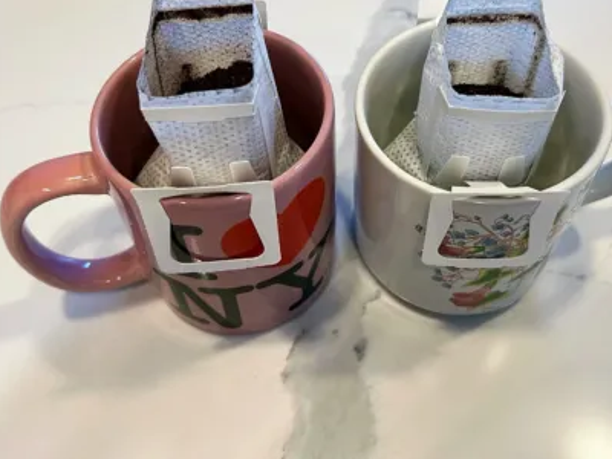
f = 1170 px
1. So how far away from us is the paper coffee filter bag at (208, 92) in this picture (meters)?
0.344 m, roughly.
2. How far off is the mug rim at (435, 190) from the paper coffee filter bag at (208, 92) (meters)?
Around 0.077 m.
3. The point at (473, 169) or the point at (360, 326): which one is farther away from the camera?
the point at (360, 326)
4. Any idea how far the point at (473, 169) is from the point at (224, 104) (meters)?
My estimate is 0.086 m.
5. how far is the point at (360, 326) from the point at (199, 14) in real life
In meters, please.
Estimated: 0.138 m.
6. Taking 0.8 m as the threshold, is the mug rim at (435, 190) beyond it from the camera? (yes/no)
No.
